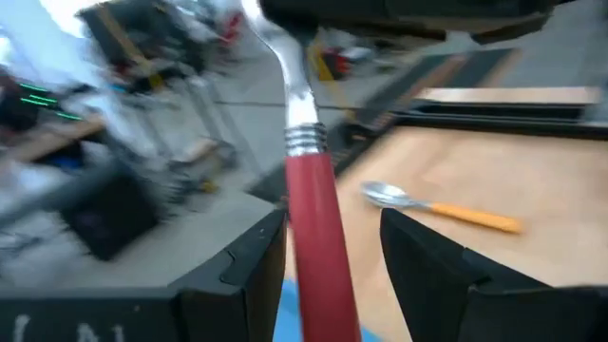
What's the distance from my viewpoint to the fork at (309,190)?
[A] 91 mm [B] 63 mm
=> [A] 91 mm
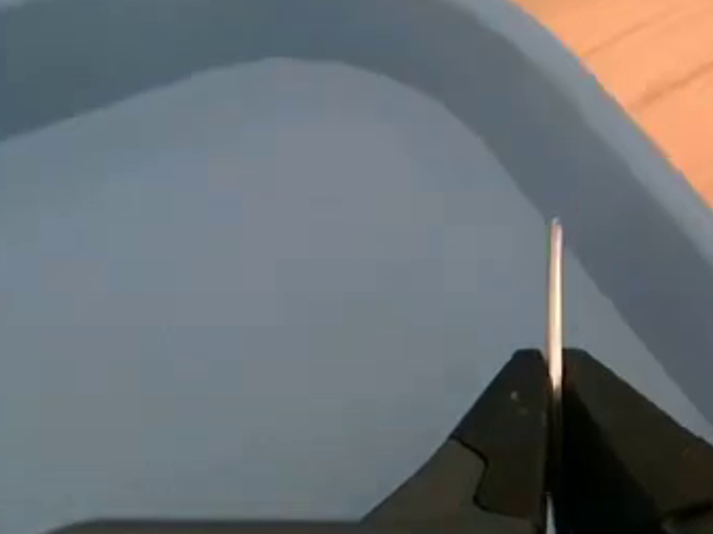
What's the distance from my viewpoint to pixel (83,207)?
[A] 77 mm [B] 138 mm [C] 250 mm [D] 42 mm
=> [B] 138 mm
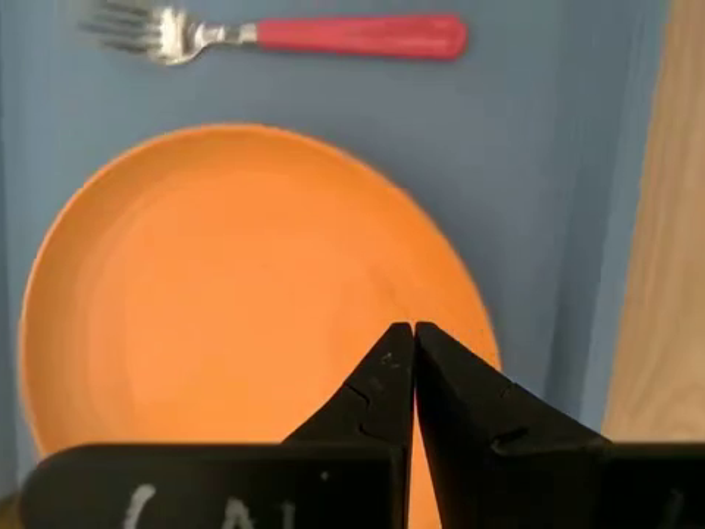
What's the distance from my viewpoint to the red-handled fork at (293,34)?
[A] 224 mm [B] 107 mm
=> [A] 224 mm
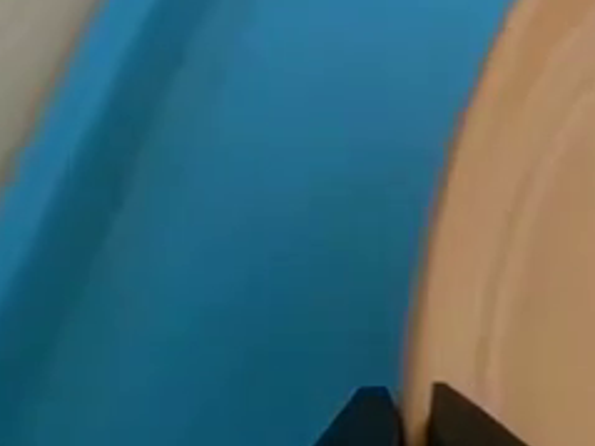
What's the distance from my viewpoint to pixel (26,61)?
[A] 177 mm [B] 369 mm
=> [A] 177 mm
